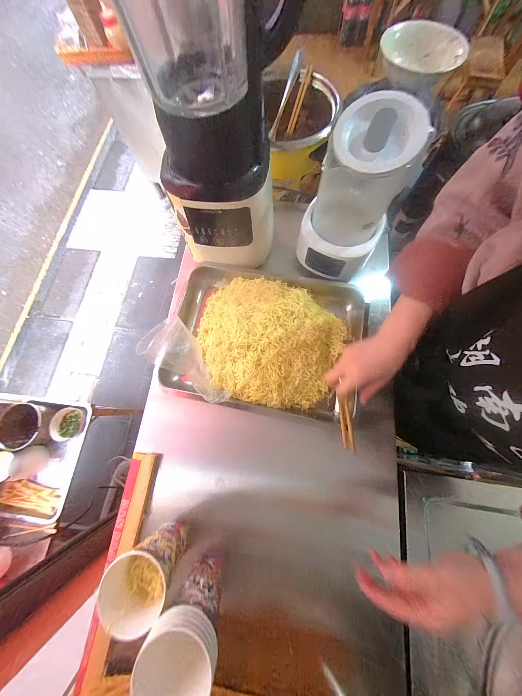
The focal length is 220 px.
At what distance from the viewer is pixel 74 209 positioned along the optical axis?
5.551ft

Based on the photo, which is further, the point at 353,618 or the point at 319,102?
the point at 319,102

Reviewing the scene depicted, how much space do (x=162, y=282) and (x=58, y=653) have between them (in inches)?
63.96

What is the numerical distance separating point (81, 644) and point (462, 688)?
68.3cm

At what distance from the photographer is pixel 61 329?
4.856 ft

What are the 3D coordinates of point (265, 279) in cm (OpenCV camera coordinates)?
(1.0, -14.7, 47.1)

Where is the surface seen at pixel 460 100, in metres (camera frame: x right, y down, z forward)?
(1.164, -1.445, 1.283)

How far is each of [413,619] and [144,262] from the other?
1.887 meters

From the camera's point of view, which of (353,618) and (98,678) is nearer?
(98,678)

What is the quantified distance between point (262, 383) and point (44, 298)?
190.5 centimetres

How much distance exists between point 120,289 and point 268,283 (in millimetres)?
1519

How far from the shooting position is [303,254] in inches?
18.80

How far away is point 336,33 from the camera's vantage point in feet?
5.243

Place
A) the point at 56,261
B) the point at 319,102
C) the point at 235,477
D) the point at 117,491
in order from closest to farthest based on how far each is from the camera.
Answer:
1. the point at 319,102
2. the point at 117,491
3. the point at 56,261
4. the point at 235,477

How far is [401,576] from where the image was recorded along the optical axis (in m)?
0.255

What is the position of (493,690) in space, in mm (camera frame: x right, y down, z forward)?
(339, 498, 320)

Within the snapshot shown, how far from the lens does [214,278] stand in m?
0.508

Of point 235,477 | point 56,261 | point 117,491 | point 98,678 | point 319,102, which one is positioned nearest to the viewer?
point 98,678

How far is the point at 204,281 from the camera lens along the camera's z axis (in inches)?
20.02

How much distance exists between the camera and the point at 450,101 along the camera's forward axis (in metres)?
1.276

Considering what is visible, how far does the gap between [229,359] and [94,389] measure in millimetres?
1390

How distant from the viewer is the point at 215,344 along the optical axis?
0.433m

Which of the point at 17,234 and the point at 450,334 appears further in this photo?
the point at 17,234
